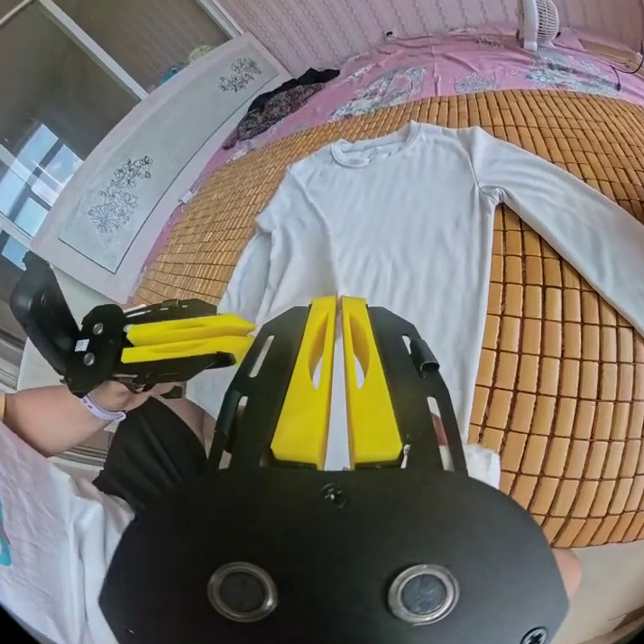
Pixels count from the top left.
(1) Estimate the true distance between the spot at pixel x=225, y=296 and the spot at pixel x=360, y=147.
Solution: I get 0.436 meters.
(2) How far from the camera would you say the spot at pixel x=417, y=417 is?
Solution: Somewhere near 0.067 meters.
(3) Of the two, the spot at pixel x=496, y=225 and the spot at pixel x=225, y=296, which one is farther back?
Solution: The spot at pixel x=225, y=296 is further.
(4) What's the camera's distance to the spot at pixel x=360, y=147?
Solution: Approximately 0.476 meters.
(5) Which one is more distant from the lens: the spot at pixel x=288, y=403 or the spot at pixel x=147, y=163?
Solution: Probably the spot at pixel x=147, y=163.
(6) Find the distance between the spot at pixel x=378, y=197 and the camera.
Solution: 0.395 meters from the camera.
